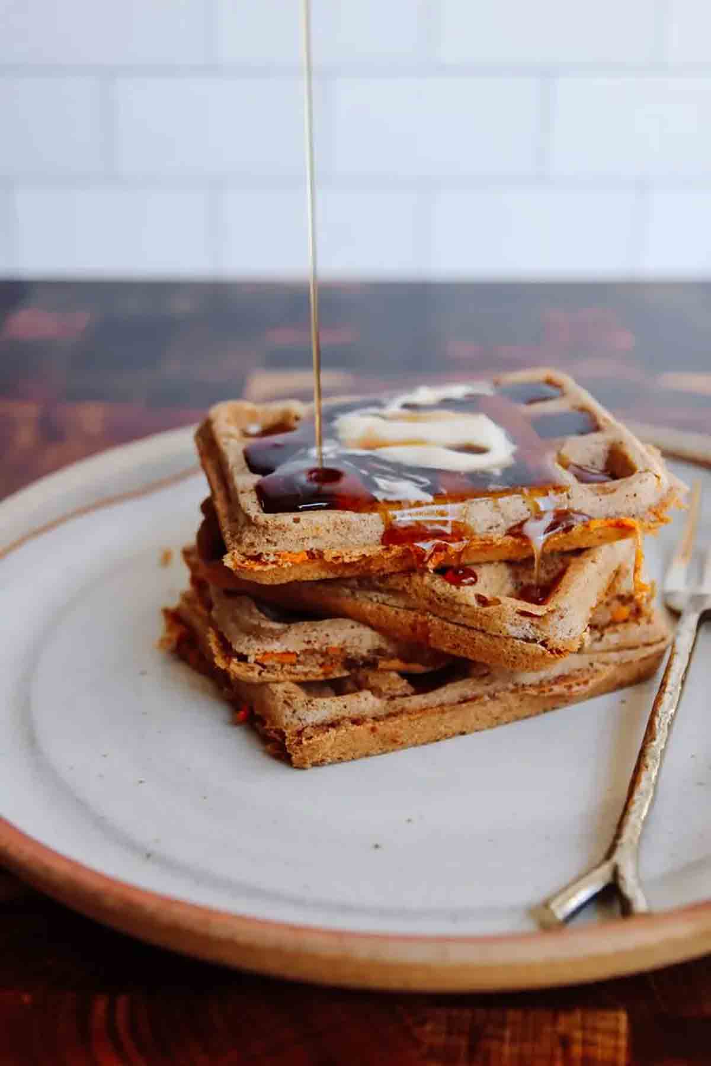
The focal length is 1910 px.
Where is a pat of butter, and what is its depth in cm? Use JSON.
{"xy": [428, 439], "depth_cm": 51.2}
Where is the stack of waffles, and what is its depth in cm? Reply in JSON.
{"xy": [420, 562], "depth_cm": 48.0}
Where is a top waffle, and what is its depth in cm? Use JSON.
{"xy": [428, 501], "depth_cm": 48.2}
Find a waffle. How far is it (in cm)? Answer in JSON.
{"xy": [423, 695], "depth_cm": 49.2}
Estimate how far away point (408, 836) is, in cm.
45.3
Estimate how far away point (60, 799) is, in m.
0.462
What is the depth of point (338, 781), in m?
0.476
